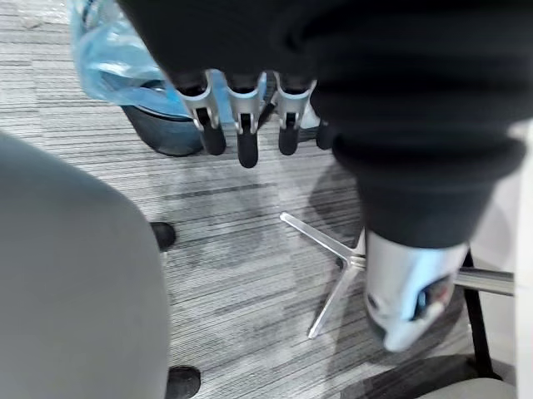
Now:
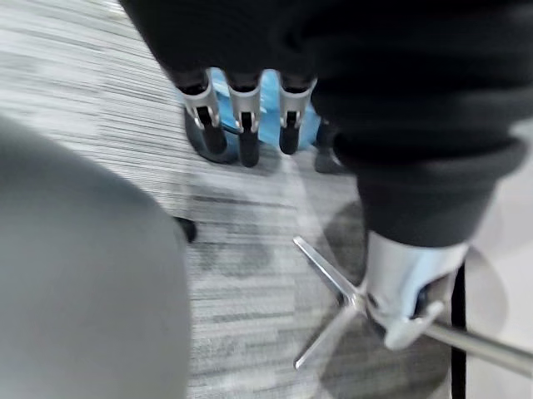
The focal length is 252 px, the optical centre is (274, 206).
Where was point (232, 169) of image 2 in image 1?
[198, 160]
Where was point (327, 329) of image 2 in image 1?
[332, 295]
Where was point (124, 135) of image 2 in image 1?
[72, 150]
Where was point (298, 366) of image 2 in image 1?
[311, 335]
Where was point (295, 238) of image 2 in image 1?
[281, 215]
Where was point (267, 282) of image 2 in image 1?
[262, 264]
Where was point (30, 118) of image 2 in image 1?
out of view
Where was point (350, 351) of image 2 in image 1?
[359, 310]
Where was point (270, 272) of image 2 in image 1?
[262, 254]
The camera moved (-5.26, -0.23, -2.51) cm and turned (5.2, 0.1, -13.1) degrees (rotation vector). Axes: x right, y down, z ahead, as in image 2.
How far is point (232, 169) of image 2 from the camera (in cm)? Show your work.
Match in image 1: (198, 160)
Lens distortion: small
Corrected for the turn = (198, 160) rotated by (-5.2, -0.1, 13.1) degrees = (208, 167)
Disparity in x = 208 - 232 = -24 px
Pixels from centre = 208 - 274 = -66 px
Depth = (focal length × move right - pixels from centre × move ahead) / disparity = (252 × (-5.26) - (-66) × (-2.51)) / (-24) = (-1325.52 - 165.66) / (-24) = -1491.18 / (-24) = 62.1 cm
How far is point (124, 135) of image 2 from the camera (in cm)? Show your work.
Match in image 1: (72, 150)
Lens distortion: small
Corrected for the turn = (72, 150) rotated by (-5.2, -0.1, 13.1) degrees = (91, 130)
Disparity in x = 91 - 124 = -33 px
Pixels from centre = 91 - 274 = -183 px
Depth = (focal length × move right - pixels from centre × move ahead) / disparity = (252 × (-5.26) - (-183) × (-2.51)) / (-33) = (-1325.52 - 459.33) / (-33) = -1784.85 / (-33) = 54.1 cm
